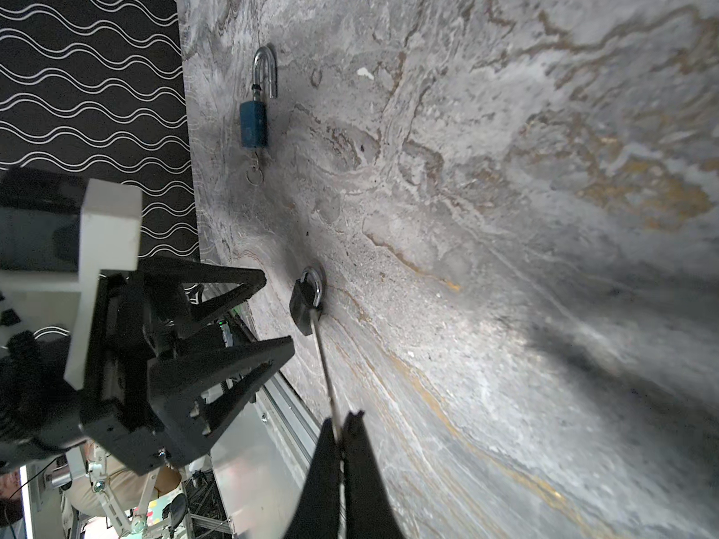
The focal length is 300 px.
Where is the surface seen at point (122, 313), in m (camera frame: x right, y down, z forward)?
(-0.138, 0.024, 0.167)

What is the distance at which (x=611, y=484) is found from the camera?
9.8 centimetres

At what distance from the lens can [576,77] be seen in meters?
0.089

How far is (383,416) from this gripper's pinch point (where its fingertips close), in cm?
9.8

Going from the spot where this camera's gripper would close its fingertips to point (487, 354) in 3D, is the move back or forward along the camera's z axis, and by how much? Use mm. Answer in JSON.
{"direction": "forward", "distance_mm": 29}

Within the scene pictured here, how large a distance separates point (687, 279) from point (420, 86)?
0.107m

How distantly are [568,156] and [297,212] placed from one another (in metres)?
0.183

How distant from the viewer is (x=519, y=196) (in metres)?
0.106

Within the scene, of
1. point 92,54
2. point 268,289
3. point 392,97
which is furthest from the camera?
point 92,54

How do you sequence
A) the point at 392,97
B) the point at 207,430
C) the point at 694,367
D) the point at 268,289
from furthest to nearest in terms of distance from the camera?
1. the point at 268,289
2. the point at 207,430
3. the point at 392,97
4. the point at 694,367

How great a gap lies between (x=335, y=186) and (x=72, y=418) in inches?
7.28

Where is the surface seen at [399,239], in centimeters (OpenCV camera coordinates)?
(2.0, -1.5, 15.3)

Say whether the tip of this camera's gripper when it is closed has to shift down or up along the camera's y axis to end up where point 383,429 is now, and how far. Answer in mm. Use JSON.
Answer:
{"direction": "down", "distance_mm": 43}

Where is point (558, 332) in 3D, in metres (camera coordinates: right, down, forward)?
(0.065, 0.019, 0.103)

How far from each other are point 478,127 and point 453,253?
46 millimetres

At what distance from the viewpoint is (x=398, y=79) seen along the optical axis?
0.139 metres

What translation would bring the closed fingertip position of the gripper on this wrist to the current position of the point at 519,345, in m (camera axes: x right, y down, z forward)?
(0.064, -0.022, 0.019)

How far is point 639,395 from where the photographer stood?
0.295 ft

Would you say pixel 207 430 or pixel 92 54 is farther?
pixel 92 54

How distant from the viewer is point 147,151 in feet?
1.822

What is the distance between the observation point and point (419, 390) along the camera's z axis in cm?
15.8

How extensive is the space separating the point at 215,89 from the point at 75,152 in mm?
341

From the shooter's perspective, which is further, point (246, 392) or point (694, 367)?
point (246, 392)

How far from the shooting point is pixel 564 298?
0.329ft

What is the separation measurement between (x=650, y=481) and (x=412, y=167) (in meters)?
0.125

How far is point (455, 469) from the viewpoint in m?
0.146

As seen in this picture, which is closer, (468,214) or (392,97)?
(468,214)
